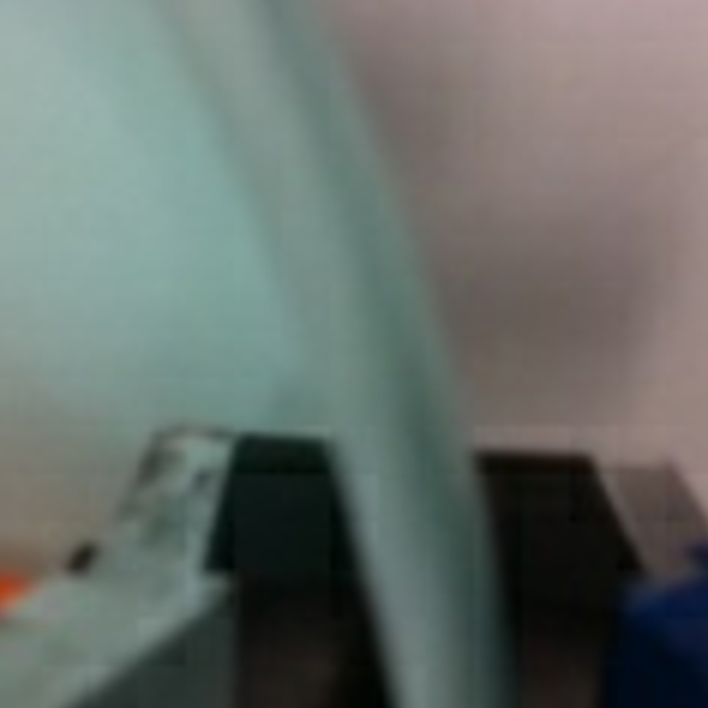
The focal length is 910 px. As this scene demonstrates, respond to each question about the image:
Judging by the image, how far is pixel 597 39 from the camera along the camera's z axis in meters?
0.152

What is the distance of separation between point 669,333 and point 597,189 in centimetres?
3.0

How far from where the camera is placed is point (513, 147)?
158 millimetres

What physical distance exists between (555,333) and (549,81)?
0.143ft

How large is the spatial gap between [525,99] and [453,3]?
20 mm

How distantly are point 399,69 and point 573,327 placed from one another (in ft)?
0.180

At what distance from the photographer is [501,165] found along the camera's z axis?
15.9 cm

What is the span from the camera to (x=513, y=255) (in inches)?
6.42

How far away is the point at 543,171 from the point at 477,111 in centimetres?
1.5

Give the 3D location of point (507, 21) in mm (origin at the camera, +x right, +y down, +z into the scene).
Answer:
(25, -55, 153)

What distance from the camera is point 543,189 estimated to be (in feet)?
0.523

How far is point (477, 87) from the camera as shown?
15.6 cm

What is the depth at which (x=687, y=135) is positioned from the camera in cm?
15.5

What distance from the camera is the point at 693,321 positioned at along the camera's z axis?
0.164 metres

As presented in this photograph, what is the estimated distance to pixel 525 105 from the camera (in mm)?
156

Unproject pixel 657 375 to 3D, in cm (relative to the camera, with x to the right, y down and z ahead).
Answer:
(5.6, 0.4, 16.7)

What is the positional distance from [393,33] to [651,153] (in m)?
0.048

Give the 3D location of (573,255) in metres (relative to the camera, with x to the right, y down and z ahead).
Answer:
(0.039, -0.018, 0.162)
